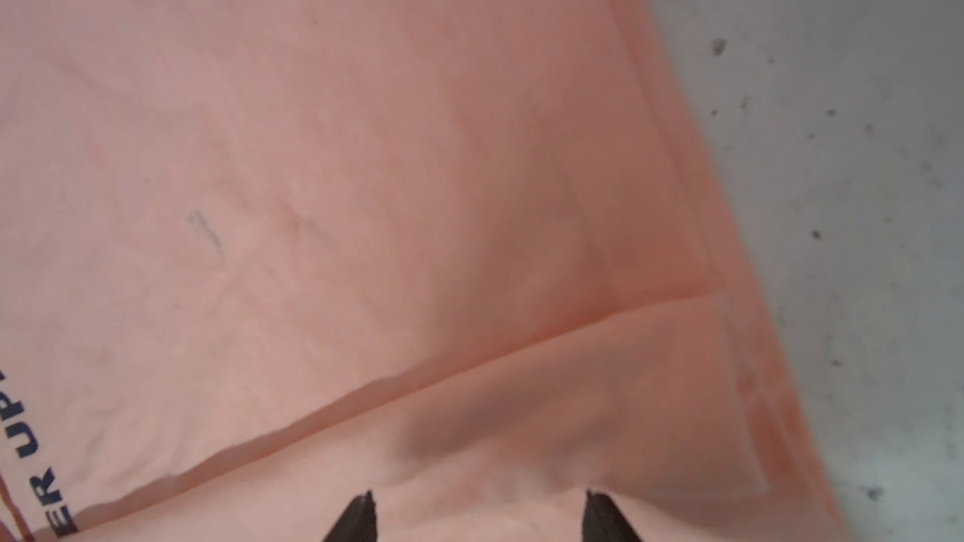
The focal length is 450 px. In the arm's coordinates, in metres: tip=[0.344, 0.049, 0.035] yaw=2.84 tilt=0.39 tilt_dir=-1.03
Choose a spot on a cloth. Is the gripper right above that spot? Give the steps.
Cloth: pixel (294, 228)
Where the gripper would land: (502, 451)
Error right in the picture ≈ -0.056 m
Error up in the picture ≈ 0.053 m
Picture right, in the arm's axes = (cos(yaw), sin(yaw)) = (cos(2.84), sin(2.84)) = (-0.955, 0.297)
Picture up, in the arm's axes = (-sin(yaw), cos(yaw)) = (-0.297, -0.955)
Move = error right · picture right + error up · picture up = -0.056 · (-0.955, 0.297) + 0.053 · (-0.297, -0.955) = (0.038, -0.067) m
New position = tip + move = (0.344, 0.049) + (0.038, -0.067) = (0.382, -0.018) m
Distance to move = √(0.038² + (-0.067)²) = 0.077 m
Lined up (within 0.02 m)? 0.077 ≥ 0.02, so no
